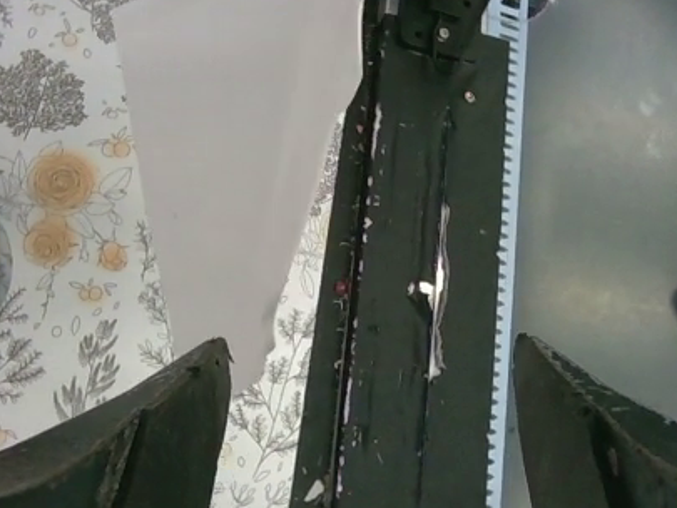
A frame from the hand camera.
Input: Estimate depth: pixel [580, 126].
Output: 558 mm
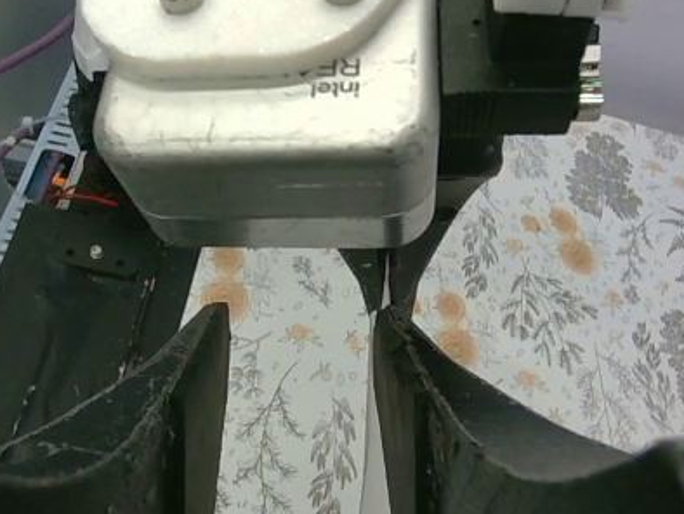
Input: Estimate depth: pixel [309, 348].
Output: 557 mm
